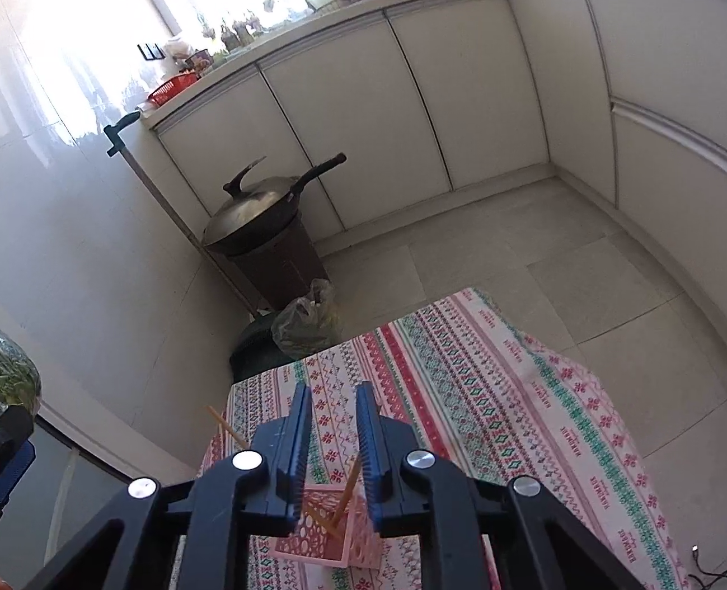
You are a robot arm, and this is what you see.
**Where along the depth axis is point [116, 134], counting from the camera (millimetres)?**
546 millimetres

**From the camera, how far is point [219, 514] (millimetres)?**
55 millimetres

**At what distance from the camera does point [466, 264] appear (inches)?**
38.3 inches

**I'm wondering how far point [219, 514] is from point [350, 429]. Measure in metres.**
0.382 metres

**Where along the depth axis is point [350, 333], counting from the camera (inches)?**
37.4 inches

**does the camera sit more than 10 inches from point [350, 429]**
yes

